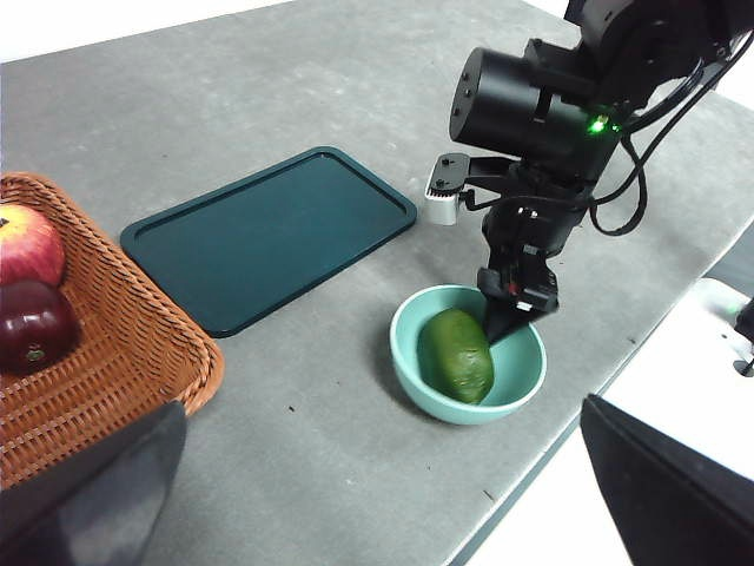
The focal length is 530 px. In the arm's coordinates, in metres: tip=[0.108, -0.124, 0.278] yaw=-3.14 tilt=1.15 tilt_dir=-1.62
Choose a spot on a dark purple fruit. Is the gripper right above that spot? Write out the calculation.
Dark purple fruit: at (35, 331)
Going straight down, the gripper lands: below the picture
Offset right in the picture ≈ -0.223 m
Offset up in the picture ≈ 0.173 m
Picture right, in the arm's axes = (cos(yaw), sin(yaw)) = (cos(-3.14), sin(-3.14)) = (-1.000, -0.002)
Picture up, in the arm's axes = (-sin(yaw), cos(yaw)) = (0.002, -1.000)
Move = offset right * picture right + offset up * picture up = -0.223 * (-1.000, -0.002) + 0.173 * (0.002, -1.000) = (0.223, -0.173) m
Target = tip + move = (0.108, -0.124) + (0.223, -0.173) = (0.331, -0.297) m
Length of the move = sqrt(0.223^2 + (-0.173)^2) = 0.282 m
Lined up (within 0.02 m)? 0.282 >= 0.02, so no
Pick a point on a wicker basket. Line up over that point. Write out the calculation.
Wicker basket: at (131, 355)
Going straight down, the gripper lands: below the picture
Offset right in the picture ≈ -0.174 m
Offset up in the picture ≈ 0.189 m
Picture right, in the arm's axes = (cos(yaw), sin(yaw)) = (cos(-3.14), sin(-3.14)) = (-1.000, -0.002)
Picture up, in the arm's axes = (-sin(yaw), cos(yaw)) = (0.002, -1.000)
Move = offset right * picture right + offset up * picture up = -0.174 * (-1.000, -0.002) + 0.189 * (0.002, -1.000) = (0.174, -0.189) m
Target = tip + move = (0.108, -0.124) + (0.174, -0.189) = (0.282, -0.313) m
Length of the move = sqrt(0.174^2 + (-0.189)^2) = 0.257 m
Lined up already (within 0.02 m)? 0.257 >= 0.02, so no
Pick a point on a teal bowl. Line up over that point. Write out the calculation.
Teal bowl: at (401, 344)
Going straight down, the gripper lands: below the picture
Offset right in the picture ≈ 0.035 m
Offset up in the picture ≈ 0.211 m
Picture right, in the arm's axes = (cos(yaw), sin(yaw)) = (cos(-3.14), sin(-3.14)) = (-1.000, -0.002)
Picture up, in the arm's axes = (-sin(yaw), cos(yaw)) = (0.002, -1.000)
Move = offset right * picture right + offset up * picture up = 0.035 * (-1.000, -0.002) + 0.211 * (0.002, -1.000) = (-0.035, -0.211) m
Target = tip + move = (0.108, -0.124) + (-0.035, -0.211) = (0.073, -0.335) m
Length of the move = sqrt((-0.035)^2 + (-0.211)^2) = 0.214 m
Lined up already (within 0.02 m)? 0.214 >= 0.02, so no
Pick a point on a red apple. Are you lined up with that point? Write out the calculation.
Red apple: at (24, 242)
Going straight down, the gripper lands: below the picture
Offset right in the picture ≈ -0.253 m
Offset up in the picture ≈ 0.238 m
Picture right, in the arm's axes = (cos(yaw), sin(yaw)) = (cos(-3.14), sin(-3.14)) = (-1.000, -0.002)
Picture up, in the arm's axes = (-sin(yaw), cos(yaw)) = (0.002, -1.000)
Move = offset right * picture right + offset up * picture up = -0.253 * (-1.000, -0.002) + 0.238 * (0.002, -1.000) = (0.253, -0.237) m
Target = tip + move = (0.108, -0.124) + (0.253, -0.237) = (0.361, -0.361) m
Length of the move = sqrt(0.253^2 + (-0.237)^2) = 0.347 m
Lined up (within 0.02 m)? 0.347 >= 0.02, so no
